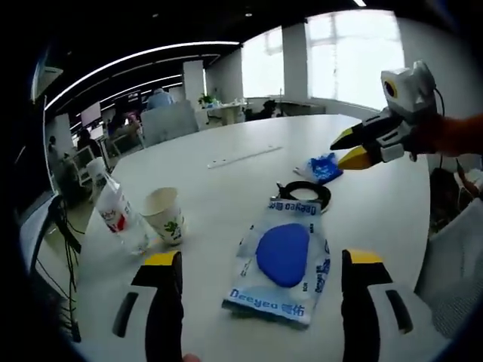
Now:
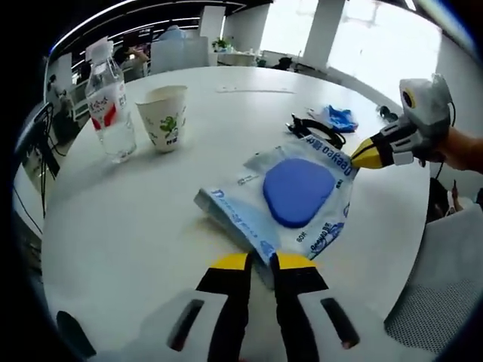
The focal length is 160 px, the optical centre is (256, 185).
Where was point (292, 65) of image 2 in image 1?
[277, 106]
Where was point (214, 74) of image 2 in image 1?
[204, 142]
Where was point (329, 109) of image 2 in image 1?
[312, 163]
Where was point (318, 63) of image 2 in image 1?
[300, 97]
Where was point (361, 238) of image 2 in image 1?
hidden
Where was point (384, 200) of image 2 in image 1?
[376, 241]
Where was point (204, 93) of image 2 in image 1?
[197, 171]
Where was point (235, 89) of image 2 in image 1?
[224, 161]
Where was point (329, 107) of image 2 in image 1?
[312, 161]
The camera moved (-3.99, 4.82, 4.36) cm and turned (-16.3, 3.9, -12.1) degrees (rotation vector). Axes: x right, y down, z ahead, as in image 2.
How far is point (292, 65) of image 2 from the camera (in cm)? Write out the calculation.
In image 1: (277, 106)
Lens distortion: too large to triangulate
Estimated depth ≈ 224.4 cm
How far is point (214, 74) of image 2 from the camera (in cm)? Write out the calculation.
In image 1: (204, 142)
Lens distortion: too large to triangulate
Estimated depth ≈ 57.0 cm
